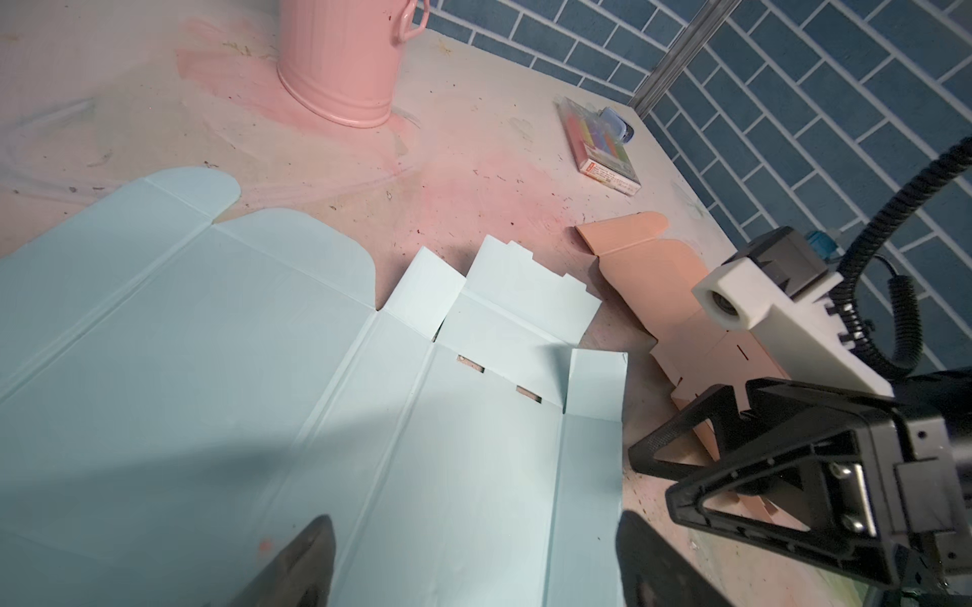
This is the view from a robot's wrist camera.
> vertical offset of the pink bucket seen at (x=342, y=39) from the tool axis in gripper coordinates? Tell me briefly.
Move 15.2 centimetres up.
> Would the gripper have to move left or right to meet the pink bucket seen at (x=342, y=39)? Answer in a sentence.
Aligning the TCP with the pink bucket seen at (x=342, y=39) requires a shift to the left.
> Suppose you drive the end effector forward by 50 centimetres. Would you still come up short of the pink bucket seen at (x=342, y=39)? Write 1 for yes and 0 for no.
0
